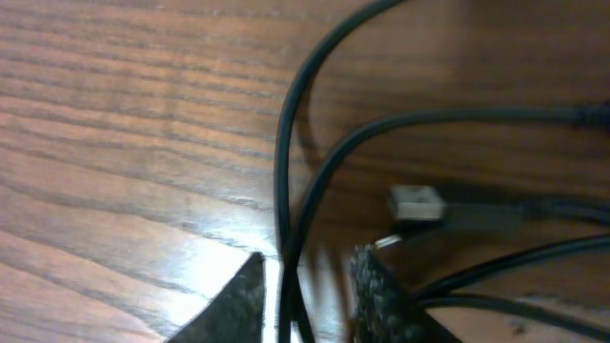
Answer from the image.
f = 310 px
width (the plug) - 1.5 cm.
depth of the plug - 9.8 cm.
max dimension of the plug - 4.2 cm.
